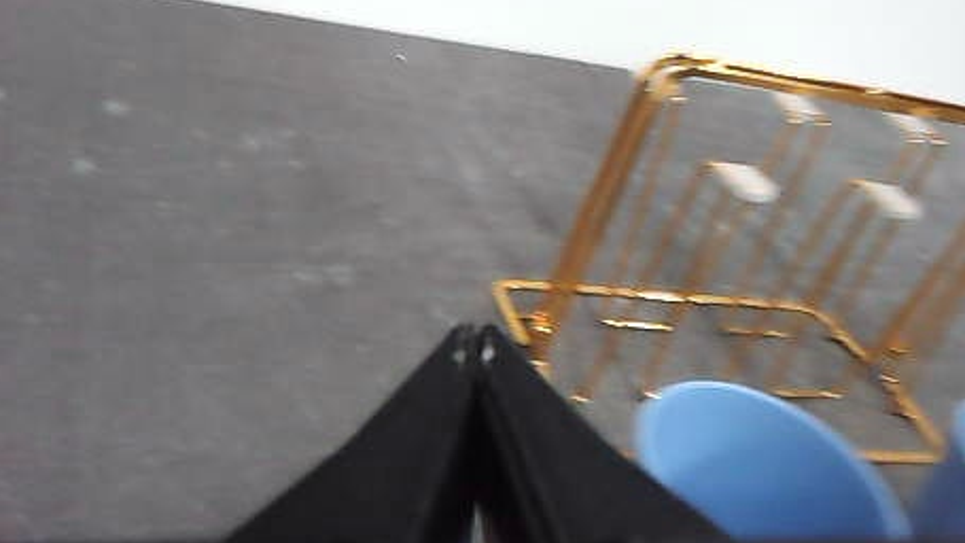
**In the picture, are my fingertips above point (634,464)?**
yes

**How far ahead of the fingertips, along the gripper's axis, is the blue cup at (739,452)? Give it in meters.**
~0.16 m

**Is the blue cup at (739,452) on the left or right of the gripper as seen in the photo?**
right

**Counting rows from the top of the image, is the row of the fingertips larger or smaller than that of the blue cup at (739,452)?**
smaller

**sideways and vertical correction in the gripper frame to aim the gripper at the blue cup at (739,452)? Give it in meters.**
right 0.09 m / down 0.14 m

